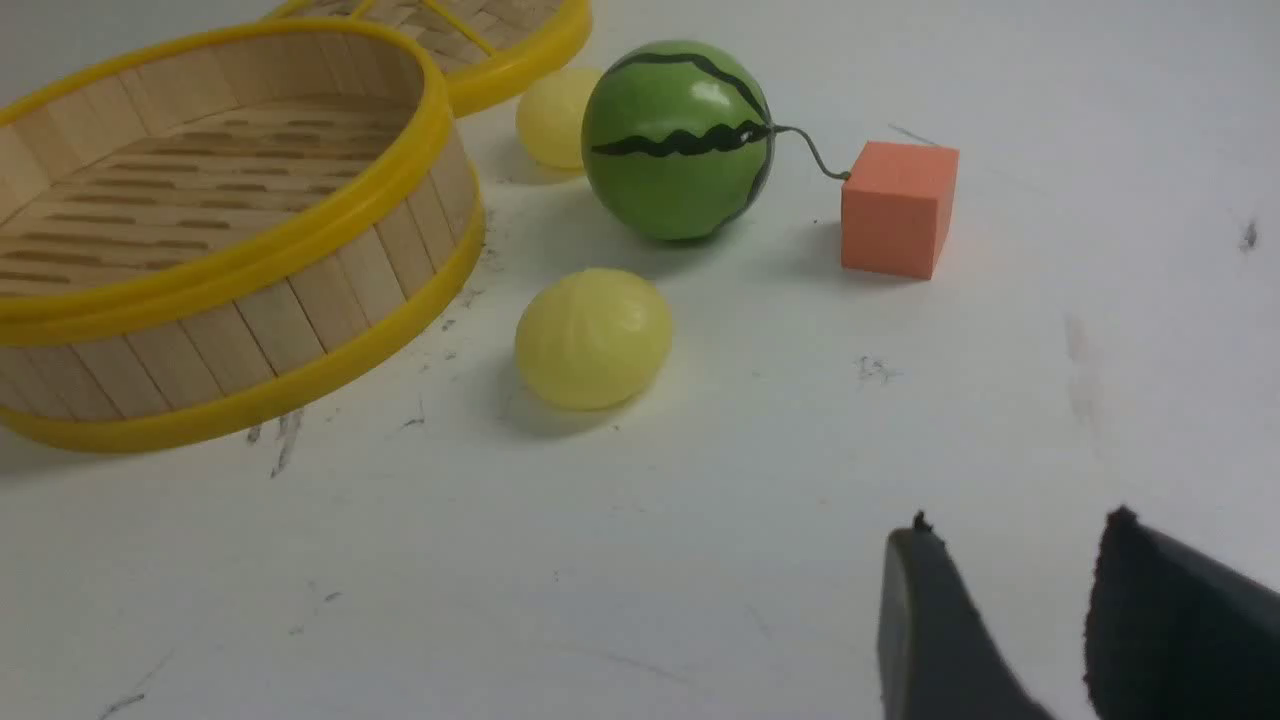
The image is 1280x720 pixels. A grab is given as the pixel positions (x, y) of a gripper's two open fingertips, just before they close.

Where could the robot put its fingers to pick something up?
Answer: [[824, 224], [979, 241]]

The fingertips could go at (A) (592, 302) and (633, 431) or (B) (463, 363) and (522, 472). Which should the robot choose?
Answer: A

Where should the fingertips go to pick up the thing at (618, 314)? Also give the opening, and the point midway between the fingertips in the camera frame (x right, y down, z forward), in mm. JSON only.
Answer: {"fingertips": [[474, 396], [722, 328]], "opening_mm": 90, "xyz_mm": [-21, -5, 318]}

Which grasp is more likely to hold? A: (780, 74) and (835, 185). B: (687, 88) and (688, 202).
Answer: B

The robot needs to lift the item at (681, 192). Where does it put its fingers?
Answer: [[566, 177], [781, 104]]

